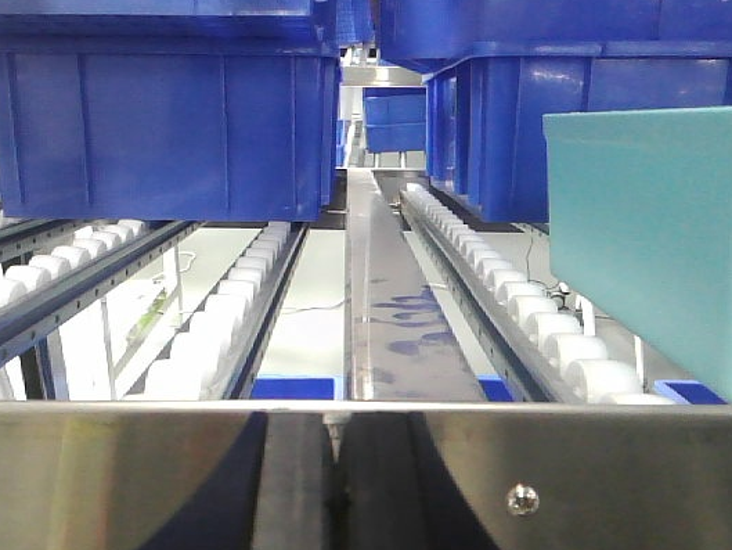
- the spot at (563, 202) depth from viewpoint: 0.442 m
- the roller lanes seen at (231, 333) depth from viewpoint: 0.374 m
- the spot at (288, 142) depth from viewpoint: 0.664 m
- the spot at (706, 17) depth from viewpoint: 0.721 m
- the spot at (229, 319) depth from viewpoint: 0.384 m
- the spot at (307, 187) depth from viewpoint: 0.681 m
